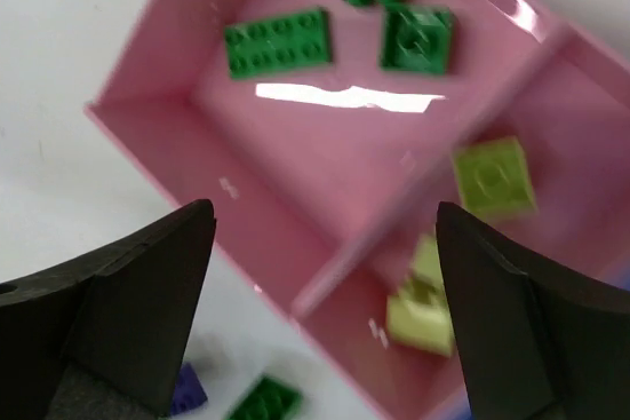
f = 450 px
Question: Current distance from fingertips to the small green plastic brick @ (288, 42)? I need it in meters. Digits only.
Answer: 0.132

Question: Along the gripper's pointing direction, how far is the fingertip plane from the large pink tray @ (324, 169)? I need it in meters. Digits only.
Answer: 0.081

